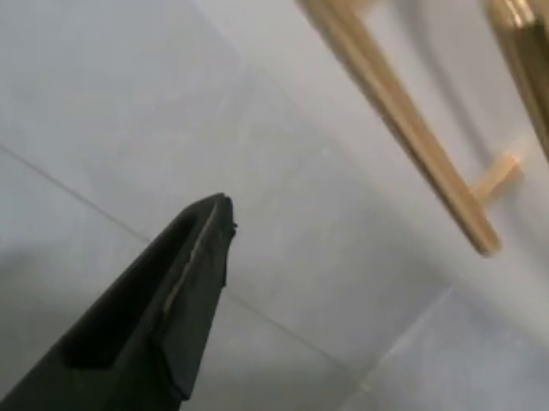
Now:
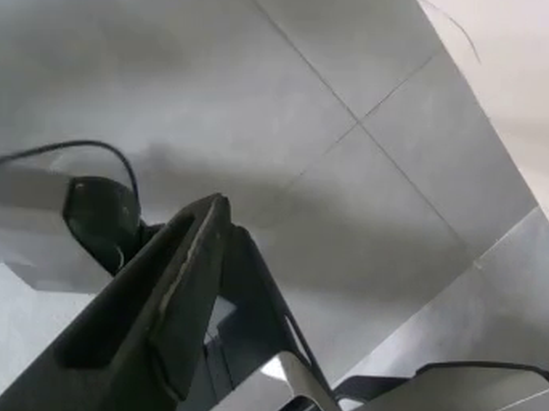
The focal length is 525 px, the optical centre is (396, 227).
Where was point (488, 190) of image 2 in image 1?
[361, 317]
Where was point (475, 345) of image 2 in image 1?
out of view
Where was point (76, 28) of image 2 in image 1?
out of view
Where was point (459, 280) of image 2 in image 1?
[346, 405]
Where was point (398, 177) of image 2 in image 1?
[253, 319]
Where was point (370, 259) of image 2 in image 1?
[234, 404]
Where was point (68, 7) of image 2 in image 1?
out of view
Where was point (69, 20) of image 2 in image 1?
out of view
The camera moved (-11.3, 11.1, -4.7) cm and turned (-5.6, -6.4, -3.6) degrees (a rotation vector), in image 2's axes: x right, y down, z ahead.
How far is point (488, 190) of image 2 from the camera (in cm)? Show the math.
Same point in image 1: (361, 317)
Lens distortion: small
Corrected for the turn = (361, 317) rotated by (5.6, 6.4, 3.6) degrees = (416, 264)
Shift in y = 264 - 190 = 74 px
Pixels from centre = 264 - 227 = 37 px
Depth = (focal length · move down - pixels from centre · move ahead) / shift = (525 · 11.1 - 37 · (-4.7)) / 74 = (5827.5 - (-173.9)) / 74 = 6001.4 / 74 = 81.1 cm
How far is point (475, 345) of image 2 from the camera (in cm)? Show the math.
Same point in image 1: out of view, so can't triangulate
Depth ≈ 89.6 cm
